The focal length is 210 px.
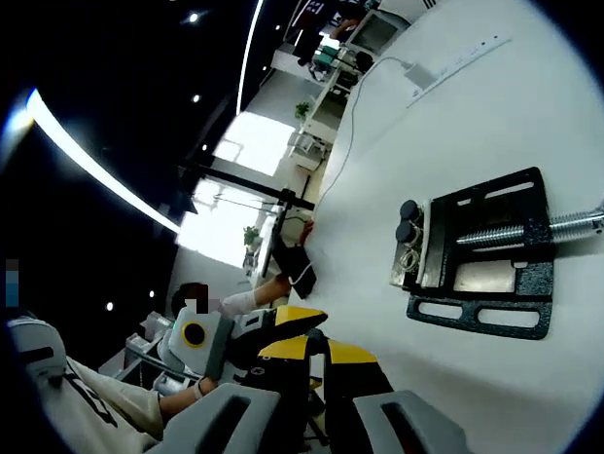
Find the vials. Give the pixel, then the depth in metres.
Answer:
[409, 226], 0.150 metres

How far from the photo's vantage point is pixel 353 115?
26.43 inches

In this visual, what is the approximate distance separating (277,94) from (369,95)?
4.38 m

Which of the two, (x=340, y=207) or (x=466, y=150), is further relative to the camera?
(x=340, y=207)

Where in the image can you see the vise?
(497, 276)

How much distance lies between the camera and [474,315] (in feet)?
0.36

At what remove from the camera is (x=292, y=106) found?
13.457 ft

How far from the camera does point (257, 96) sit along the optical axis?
12.975 feet

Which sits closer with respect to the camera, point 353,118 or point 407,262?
point 407,262

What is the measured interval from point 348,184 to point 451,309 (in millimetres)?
405

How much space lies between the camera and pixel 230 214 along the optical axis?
3727mm

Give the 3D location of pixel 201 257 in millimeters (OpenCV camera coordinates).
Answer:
(-1914, 558, 3575)

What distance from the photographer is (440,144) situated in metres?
0.21

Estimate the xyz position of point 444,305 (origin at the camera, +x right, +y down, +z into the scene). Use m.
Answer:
(0.130, 0.070, 0.145)

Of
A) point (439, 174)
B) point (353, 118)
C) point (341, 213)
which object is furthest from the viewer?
point (353, 118)

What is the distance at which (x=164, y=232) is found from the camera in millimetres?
3212

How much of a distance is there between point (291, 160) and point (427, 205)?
13.873 ft

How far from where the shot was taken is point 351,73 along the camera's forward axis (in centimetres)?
264.7

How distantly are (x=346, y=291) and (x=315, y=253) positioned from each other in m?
0.23
